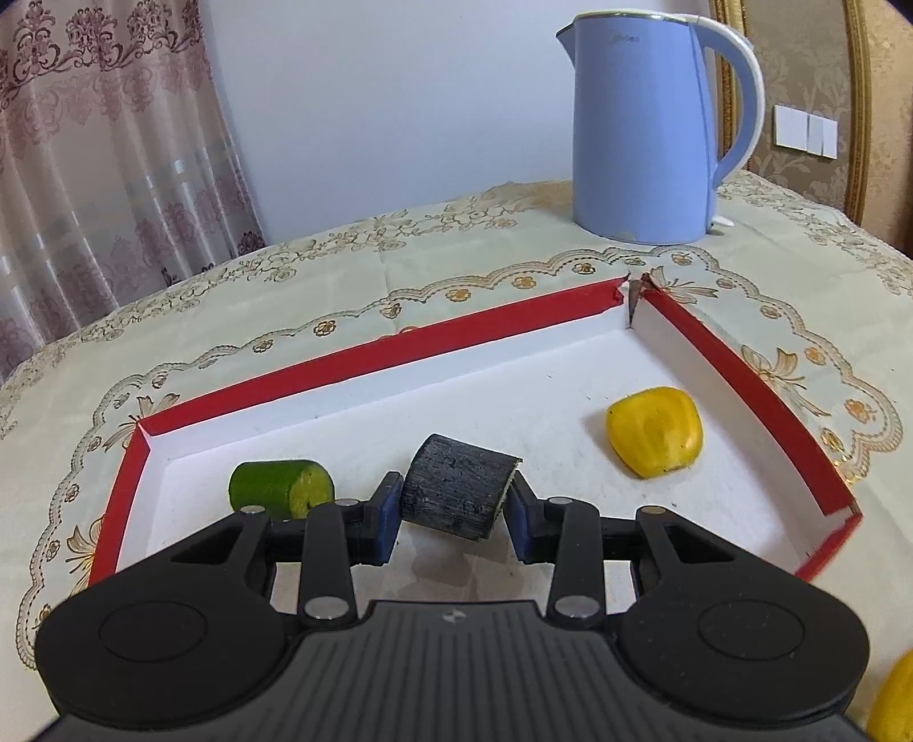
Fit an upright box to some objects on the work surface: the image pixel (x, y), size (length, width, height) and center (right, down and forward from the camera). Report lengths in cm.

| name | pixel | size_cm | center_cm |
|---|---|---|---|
| yellow fruit | [655, 431] | [4.1, 3.1, 2.9] | [8.7, 3.0, 17.3] |

